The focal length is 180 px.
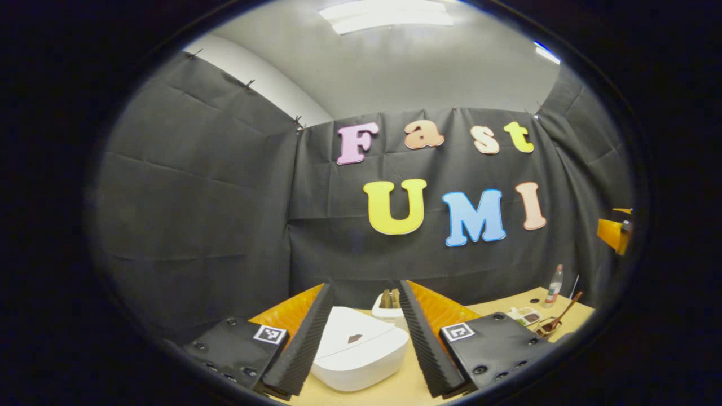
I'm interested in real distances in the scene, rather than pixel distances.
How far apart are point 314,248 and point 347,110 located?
110.15 inches

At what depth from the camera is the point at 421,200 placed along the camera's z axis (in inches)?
36.51

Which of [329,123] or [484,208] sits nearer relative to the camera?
[484,208]

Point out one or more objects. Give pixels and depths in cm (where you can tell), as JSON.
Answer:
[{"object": "white chopstick holder", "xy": [388, 308], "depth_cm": 57.5}, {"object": "bottle", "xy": [555, 285]}, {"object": "white rice cooker", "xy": [361, 352]}]

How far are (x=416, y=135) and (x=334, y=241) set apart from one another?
35.79 inches

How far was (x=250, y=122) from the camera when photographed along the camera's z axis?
34.86 inches

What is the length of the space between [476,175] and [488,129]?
17.39 inches

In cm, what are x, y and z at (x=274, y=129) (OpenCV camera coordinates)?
(-64.8, -63.7, 112.6)

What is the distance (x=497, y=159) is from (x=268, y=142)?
1499mm

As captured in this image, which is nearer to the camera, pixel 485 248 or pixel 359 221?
pixel 485 248

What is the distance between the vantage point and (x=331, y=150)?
48.31 inches

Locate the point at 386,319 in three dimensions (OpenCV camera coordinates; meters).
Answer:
(0.085, 0.447, 0.500)

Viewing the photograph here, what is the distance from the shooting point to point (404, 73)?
5.632 ft

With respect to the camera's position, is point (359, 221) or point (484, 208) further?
point (359, 221)

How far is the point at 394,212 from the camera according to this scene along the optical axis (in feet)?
3.166

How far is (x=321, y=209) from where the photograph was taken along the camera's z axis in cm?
112.4

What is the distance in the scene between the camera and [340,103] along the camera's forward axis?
2625mm

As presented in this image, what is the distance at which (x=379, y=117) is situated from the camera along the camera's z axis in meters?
1.192
